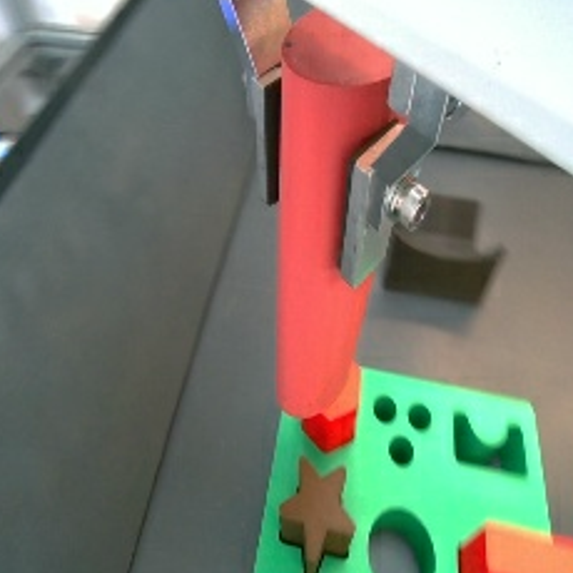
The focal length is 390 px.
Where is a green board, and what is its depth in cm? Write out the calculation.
Position in the image: (429, 464)
Edges: (270, 492), (544, 492)
Size in pixels = 544 - 270 = 274 px
True size ≈ 23.1 cm
Depth = focal length × true size / size in pixels = 390 × 23.1 / 274 = 32.9 cm
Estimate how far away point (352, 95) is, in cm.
12.7
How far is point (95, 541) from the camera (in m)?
0.328
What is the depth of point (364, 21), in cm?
7.6
